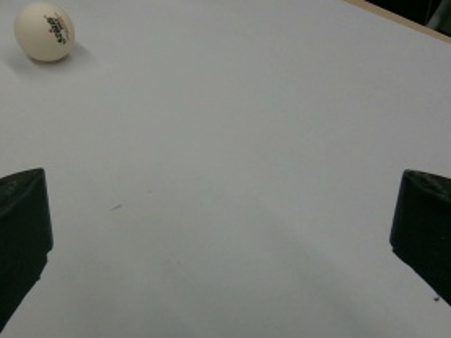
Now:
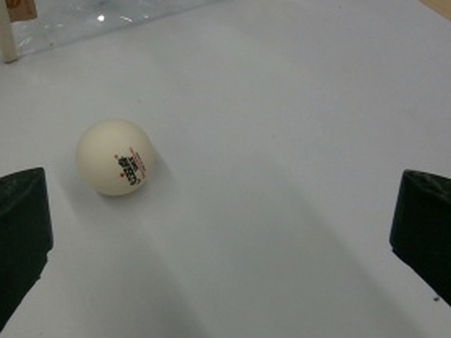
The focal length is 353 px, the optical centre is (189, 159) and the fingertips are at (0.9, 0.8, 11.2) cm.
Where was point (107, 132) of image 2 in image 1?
[37, 6]
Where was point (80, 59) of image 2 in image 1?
[13, 1]
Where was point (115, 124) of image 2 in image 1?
[43, 3]
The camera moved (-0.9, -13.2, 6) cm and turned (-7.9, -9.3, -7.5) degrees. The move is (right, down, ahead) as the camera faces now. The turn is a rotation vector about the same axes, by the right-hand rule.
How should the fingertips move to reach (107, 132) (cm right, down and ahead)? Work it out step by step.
Match in image 1: (37, 6)
Lens distortion: small
With the camera's turn undone = (37, 6) rotated by (7.9, 9.3, 7.5) degrees = (117, -62)
Disparity in y = -62 − 132 = -194 px
Pixels from centre = -62 − 159 = -221 px
Depth = (focal length × move down − pixels from centre × move ahead) ÷ disparity = (353 × (-13.2) − (-221) × 6) ÷ (-194) = (-4659.6 − (-1326)) ÷ (-194) = -3333.6 ÷ (-194) = 17.2 cm
Right of the camera = (x − centre x) × depth ÷ focal length = (107 − 189) × 17.2 ÷ 353 = -4.0 cm
Down from the camera = (y − centre y) × depth ÷ focal length = (132 − 159) × 17.2 ÷ 353 = -1.3 cm
From the fingertips = (right, down, depth) − fingertips = (-4.0, -1.3, 17.2) − (0.9, 0.8, 11.2) = (-4.9, -2.1, 6.0) cm
Is that point where the fingertips would close? no
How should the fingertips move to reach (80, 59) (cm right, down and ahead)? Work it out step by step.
Match in image 1: (13, 1)
Lens distortion: small
With the camera's turn undone = (13, 1) rotated by (7.9, 9.3, 7.5) degrees = (94, -68)
Disparity in y = -68 − 59 = -127 px
Pixels from centre = -68 − 159 = -227 px
Depth = (focal length × move down − pixels from centre × move ahead) ÷ disparity = (353 × (-13.2) − (-227) × 6) ÷ (-127) = (-4659.6 − (-1362)) ÷ (-127) = -3297.6 ÷ (-127) = 26.0 cm
Right of the camera = (x − centre x) × depth ÷ focal length = (80 − 189) × 26.0 ÷ 353 = -8.0 cm
Down from the camera = (y − centre y) × depth ÷ focal length = (59 − 159) × 26.0 ÷ 353 = -7.4 cm
From the fingertips = (right, down, depth) − fingertips = (-8.0, -7.4, 26.0) − (0.9, 0.8, 11.2) = (-8.9, -8.2, 14.8) cm
Is that point where the fingertips would close? no
